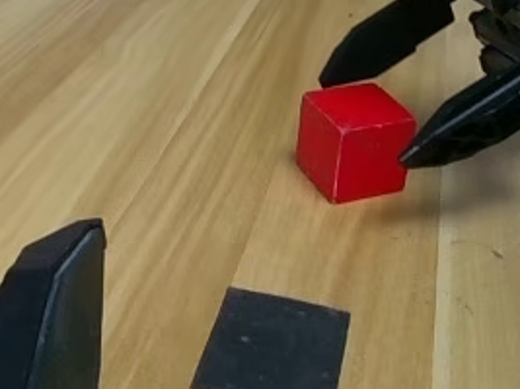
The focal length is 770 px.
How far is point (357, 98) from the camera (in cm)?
36.9
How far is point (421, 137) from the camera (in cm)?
32.1
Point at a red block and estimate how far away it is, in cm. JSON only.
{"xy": [353, 129], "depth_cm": 34.2}
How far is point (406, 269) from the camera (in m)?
0.325
